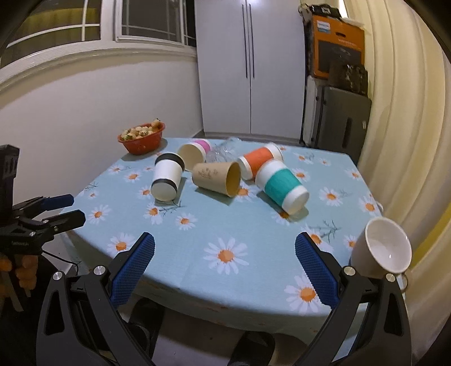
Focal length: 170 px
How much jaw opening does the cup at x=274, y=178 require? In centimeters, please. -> 5.9 centimeters.
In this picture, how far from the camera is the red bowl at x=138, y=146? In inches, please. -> 20.4 inches.
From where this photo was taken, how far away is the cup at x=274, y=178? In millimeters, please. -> 299 millimeters.
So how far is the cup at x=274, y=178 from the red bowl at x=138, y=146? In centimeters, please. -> 45.0 centimeters.
